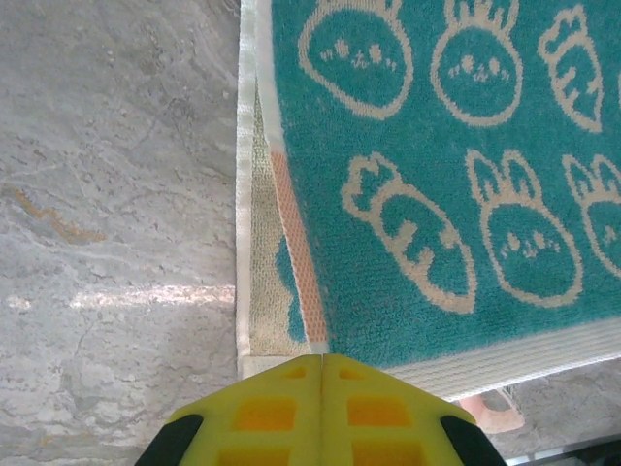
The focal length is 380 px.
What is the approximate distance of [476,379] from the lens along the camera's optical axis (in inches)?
4.47

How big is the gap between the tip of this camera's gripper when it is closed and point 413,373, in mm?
31

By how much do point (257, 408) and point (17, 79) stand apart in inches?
5.22

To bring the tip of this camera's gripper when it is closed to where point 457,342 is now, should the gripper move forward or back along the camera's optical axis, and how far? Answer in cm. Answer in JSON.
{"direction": "forward", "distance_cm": 2.5}

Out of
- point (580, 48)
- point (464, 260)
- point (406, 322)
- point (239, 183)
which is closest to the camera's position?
point (406, 322)

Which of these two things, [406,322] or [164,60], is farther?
[164,60]

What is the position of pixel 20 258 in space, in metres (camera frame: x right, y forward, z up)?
(-0.109, 0.140, -0.009)

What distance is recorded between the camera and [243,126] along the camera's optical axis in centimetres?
15.3

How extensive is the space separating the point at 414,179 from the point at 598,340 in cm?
8.8

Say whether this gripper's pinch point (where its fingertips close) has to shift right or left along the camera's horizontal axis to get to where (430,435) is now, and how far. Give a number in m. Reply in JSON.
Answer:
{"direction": "right", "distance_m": 0.016}

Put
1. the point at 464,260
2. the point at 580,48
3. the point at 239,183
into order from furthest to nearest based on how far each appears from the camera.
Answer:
the point at 580,48, the point at 239,183, the point at 464,260

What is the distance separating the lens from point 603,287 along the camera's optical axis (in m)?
0.15

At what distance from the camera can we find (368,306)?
0.11 metres

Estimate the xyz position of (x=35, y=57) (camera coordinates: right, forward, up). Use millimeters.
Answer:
(-93, 125, 58)

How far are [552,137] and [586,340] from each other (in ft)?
0.31

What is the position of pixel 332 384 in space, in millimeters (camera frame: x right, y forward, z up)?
(3, 74, -30)

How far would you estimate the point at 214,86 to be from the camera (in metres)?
0.14

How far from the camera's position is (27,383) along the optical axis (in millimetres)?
153

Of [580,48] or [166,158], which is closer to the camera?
[166,158]

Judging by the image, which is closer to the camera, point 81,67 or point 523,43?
point 81,67

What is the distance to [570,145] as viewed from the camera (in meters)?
0.18

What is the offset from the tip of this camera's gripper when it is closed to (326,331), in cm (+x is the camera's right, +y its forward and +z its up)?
(0.2, 1.2, 0.8)

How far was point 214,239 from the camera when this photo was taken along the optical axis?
162 mm

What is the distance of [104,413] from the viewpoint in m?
0.17

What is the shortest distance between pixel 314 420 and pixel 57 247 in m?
0.13

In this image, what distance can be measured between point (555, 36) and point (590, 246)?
0.336 ft

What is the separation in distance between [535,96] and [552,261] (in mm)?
81
